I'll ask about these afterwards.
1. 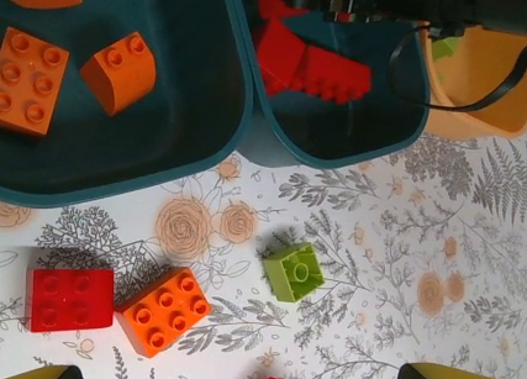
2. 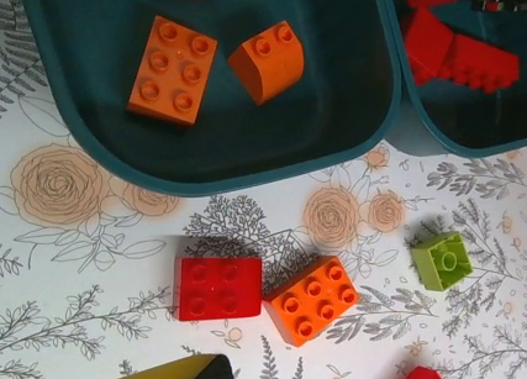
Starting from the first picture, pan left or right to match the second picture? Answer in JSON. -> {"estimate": "left"}
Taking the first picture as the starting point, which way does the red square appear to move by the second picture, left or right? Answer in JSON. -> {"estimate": "right"}
